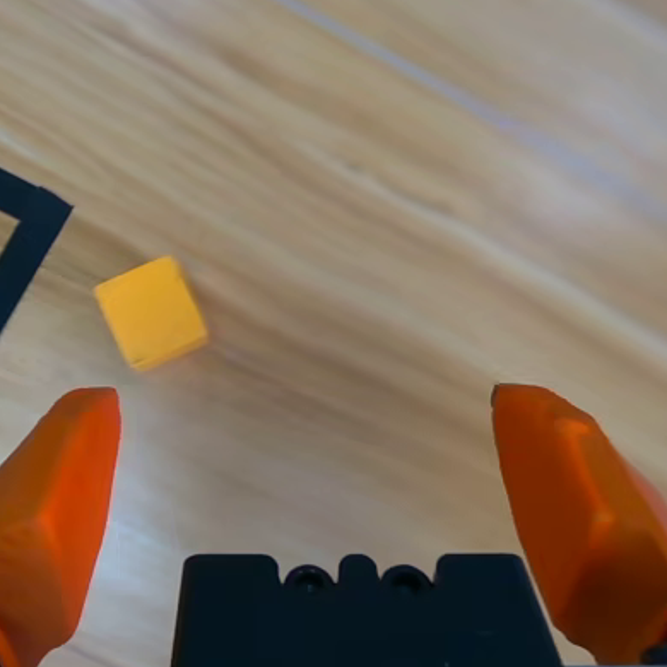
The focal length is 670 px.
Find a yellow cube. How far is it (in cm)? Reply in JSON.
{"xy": [149, 306], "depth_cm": 30.0}
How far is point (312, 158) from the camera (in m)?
0.36
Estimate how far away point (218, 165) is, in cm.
34.8
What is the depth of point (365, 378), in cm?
35.0
